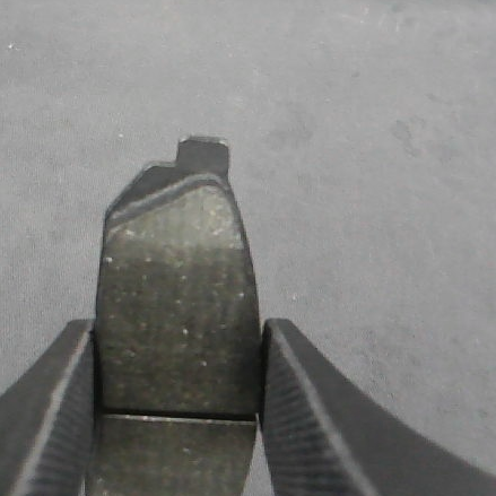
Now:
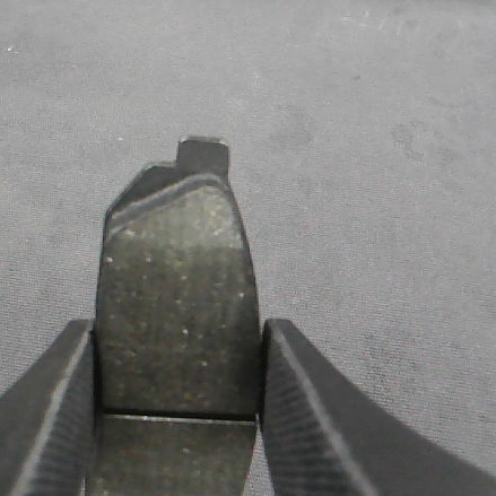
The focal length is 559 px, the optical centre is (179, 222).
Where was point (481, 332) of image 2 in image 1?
[480, 327]
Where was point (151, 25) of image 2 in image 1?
[152, 22]
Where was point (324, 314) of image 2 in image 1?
[324, 309]
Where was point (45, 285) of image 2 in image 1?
[46, 280]
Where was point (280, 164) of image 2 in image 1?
[280, 160]
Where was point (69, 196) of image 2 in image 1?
[70, 192]
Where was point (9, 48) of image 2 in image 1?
[10, 45]
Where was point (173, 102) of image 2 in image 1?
[173, 99]
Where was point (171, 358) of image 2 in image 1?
on the gripper
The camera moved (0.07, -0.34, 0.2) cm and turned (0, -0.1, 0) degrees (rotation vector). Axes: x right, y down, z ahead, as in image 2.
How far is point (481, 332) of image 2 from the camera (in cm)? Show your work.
Same point in image 1: (480, 327)
Lens distortion: small
Without the rotation = (480, 327) rotated by (0, 0.1, 0) degrees = (481, 327)
Parallax in y = 327 - 332 = -5 px, too small to triangulate
Estimated depth ≈ 39.7 cm
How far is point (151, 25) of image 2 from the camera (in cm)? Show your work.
Same point in image 1: (152, 22)
Lens distortion: small
Without the rotation = (152, 22) rotated by (0, 0.1, 0) degrees = (153, 22)
Parallax in y = 22 - 25 = -3 px, too small to triangulate
Estimated depth ≈ 58.1 cm
